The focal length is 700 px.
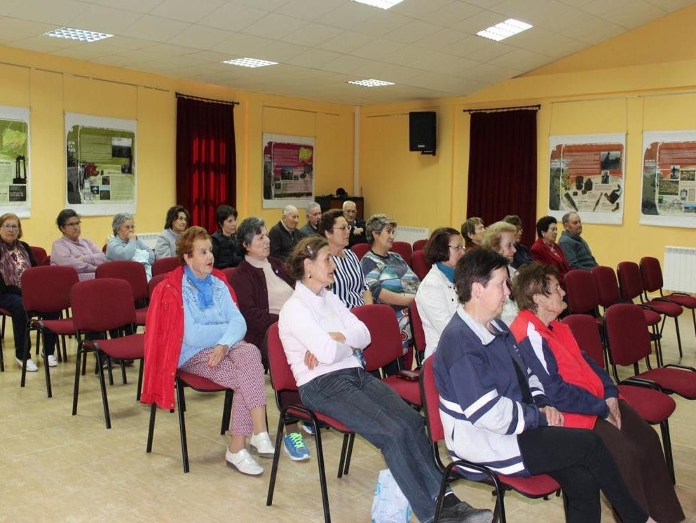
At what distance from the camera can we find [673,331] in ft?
23.7

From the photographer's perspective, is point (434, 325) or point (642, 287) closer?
point (434, 325)

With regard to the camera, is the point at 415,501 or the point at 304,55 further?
the point at 304,55

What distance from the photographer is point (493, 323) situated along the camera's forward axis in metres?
2.70

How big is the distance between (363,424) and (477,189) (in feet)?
28.7

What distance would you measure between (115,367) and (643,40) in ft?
26.2

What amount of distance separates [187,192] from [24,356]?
5.43m

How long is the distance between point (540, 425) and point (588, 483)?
9.8 inches

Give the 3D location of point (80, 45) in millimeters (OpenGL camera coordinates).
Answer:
(-2929, 2354, -7715)

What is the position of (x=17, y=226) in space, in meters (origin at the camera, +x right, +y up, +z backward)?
(-2.68, 0.28, -5.71)

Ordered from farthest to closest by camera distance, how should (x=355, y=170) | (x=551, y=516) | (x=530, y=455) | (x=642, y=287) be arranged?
1. (x=355, y=170)
2. (x=642, y=287)
3. (x=551, y=516)
4. (x=530, y=455)

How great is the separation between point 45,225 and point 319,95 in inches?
191

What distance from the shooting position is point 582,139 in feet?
32.8

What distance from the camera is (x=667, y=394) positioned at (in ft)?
12.3

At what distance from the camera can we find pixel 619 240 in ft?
32.0

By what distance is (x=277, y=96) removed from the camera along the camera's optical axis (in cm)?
1127

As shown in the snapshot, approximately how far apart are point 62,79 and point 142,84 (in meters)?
1.16

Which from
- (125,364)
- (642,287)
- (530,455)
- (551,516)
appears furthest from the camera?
(642,287)

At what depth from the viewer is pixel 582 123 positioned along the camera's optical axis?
32.8 feet

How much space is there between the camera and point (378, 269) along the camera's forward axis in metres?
4.68

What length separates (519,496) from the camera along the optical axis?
3.33 metres

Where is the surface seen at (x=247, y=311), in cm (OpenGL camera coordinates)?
(-59, -29, -412)

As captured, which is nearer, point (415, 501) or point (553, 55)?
point (415, 501)
